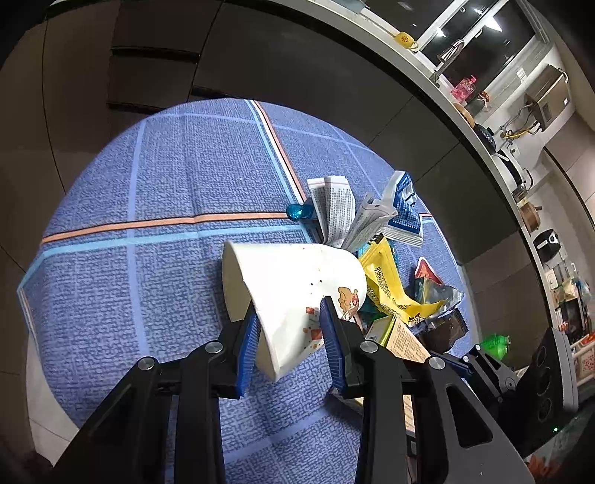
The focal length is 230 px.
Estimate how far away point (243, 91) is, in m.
0.607
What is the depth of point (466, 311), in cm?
30.3
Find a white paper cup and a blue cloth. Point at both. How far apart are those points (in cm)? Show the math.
White paper cup: at (286, 279), depth ≈ 11.8 cm
Blue cloth: at (106, 299), depth ≈ 10.9 cm
Gap across the image ≈ 11.8 cm
Depth gap = 11.8 - 10.9 = 0.9 cm
Total distance = sqrt(gap across the image^2 + depth gap^2) = sqrt(11.8^2 + 0.9^2) = 11.8 cm
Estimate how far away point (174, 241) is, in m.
0.153
